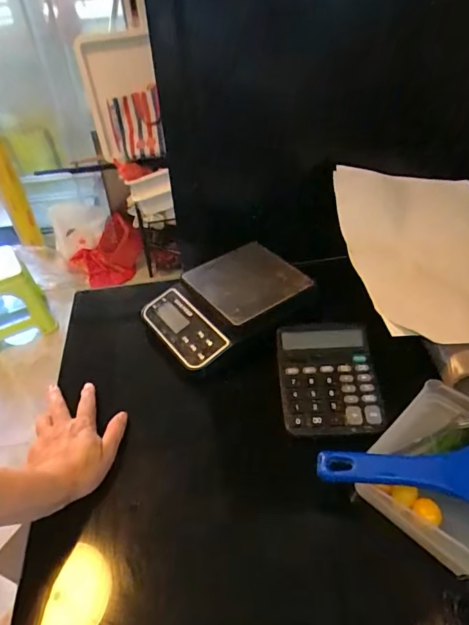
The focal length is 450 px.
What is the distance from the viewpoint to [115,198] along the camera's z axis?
79.54 inches

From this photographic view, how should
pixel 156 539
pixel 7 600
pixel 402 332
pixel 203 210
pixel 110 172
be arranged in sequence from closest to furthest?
pixel 402 332, pixel 156 539, pixel 7 600, pixel 203 210, pixel 110 172

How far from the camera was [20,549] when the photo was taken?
2.549 feet

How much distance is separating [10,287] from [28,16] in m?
1.20

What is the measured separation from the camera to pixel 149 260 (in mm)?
2049

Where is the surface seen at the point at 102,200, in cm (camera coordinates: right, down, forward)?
(-60.5, -51.3, 205.2)

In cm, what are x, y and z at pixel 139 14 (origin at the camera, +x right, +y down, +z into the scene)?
(-39.2, -123.0, 184.2)

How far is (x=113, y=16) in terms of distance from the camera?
92.73 inches

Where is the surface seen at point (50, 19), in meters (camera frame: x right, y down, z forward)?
(-0.721, -1.153, 1.755)

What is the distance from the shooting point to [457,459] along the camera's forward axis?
0.41 metres

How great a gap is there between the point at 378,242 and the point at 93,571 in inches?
78.23

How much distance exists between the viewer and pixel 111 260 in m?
2.06

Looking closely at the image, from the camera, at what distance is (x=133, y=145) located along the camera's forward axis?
5.720 ft

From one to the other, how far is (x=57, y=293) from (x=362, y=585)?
1.81 meters

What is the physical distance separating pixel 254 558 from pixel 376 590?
0.600ft

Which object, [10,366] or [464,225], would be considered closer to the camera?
[464,225]

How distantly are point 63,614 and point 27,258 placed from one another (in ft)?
4.87

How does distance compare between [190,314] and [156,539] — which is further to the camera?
[156,539]

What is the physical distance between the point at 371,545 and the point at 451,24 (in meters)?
0.65

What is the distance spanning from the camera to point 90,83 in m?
1.82

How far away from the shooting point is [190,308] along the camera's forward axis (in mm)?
628

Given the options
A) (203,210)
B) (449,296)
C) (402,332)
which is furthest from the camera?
(203,210)
